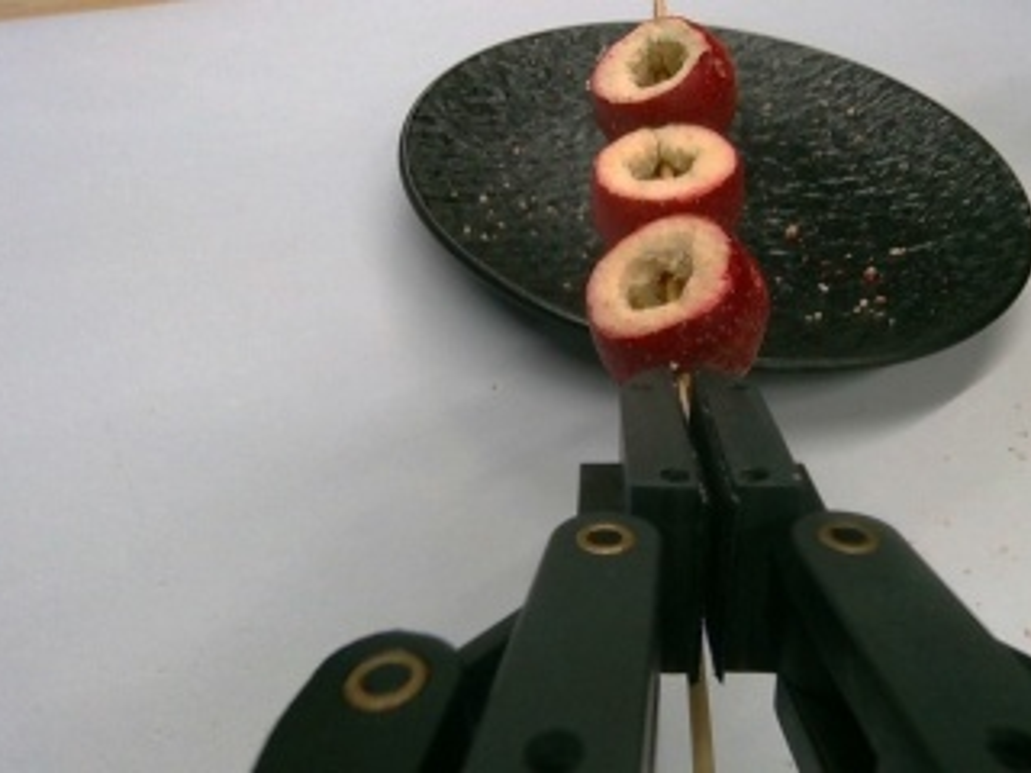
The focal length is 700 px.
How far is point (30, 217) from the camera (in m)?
0.213
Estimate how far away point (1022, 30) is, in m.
0.407
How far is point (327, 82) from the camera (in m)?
0.288
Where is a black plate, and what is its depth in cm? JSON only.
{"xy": [887, 220], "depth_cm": 23.7}
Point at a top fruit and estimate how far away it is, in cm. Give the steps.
Location: (662, 78)
Opposite edges: (590, 80), (732, 71)
Span in pixels = √((732 − 590)² + (80 − 71)²) = 142 px
Actual span ≈ 3.1 cm
Distance from the camera = focal length × actual span ÷ span in pixels = 700 × 3.1 ÷ 142 = 15.3 cm
